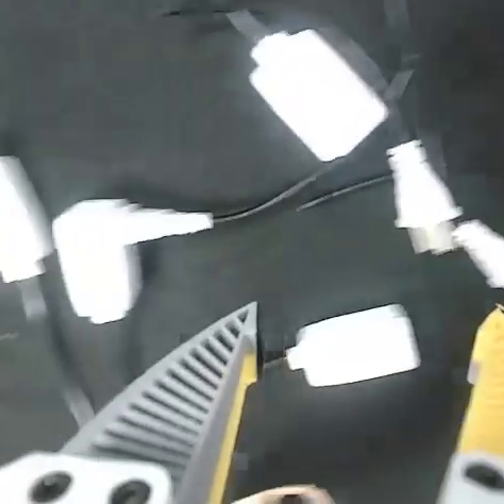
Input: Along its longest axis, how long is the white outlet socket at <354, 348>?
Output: About 0.068 meters.
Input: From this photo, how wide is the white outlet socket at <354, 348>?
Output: About 0.035 meters.
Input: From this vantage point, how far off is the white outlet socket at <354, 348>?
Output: About 0.242 meters.
